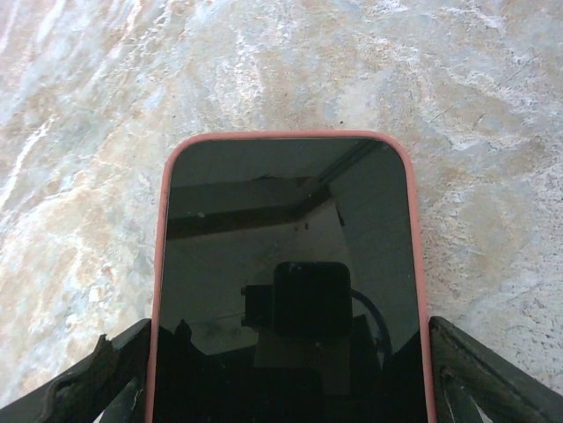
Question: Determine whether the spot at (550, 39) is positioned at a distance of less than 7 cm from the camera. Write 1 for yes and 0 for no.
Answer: 0

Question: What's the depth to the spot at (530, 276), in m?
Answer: 0.092 m.

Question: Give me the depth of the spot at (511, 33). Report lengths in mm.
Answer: 106 mm.

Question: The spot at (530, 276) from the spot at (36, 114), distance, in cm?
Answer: 24.0 cm.

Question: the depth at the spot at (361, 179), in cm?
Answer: 9.9 cm.

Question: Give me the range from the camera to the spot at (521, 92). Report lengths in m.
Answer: 0.102 m.

